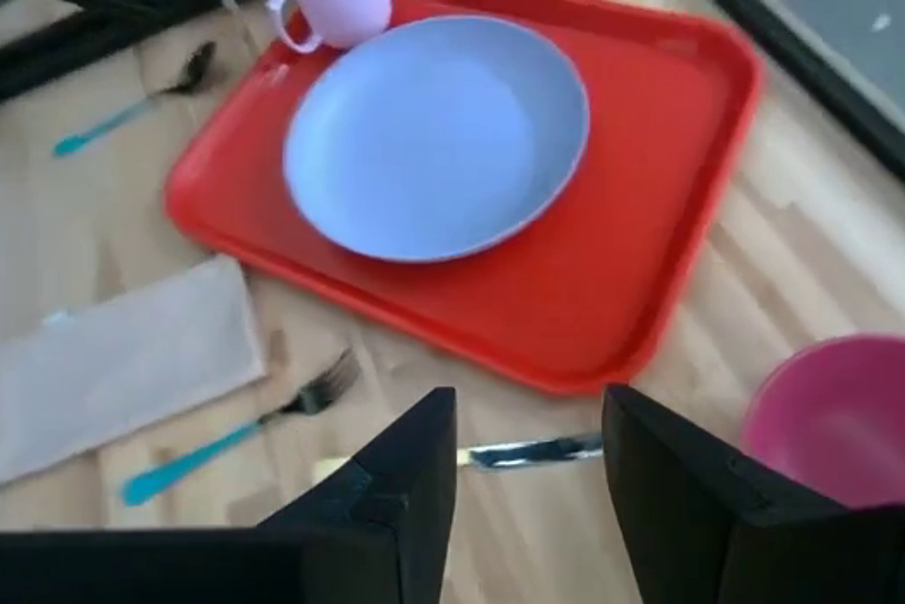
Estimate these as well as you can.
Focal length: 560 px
Going by the picture, should the blue handle located at [156, 480] be shifted left or right to make it less off-centre? right
When adding a border on one side to centre the white napkin located at [156, 351], which side is left without a border, right or left? right
From the viewpoint of someone looking out from the camera, is the blue handle located at [156, 480] on their right or left? left
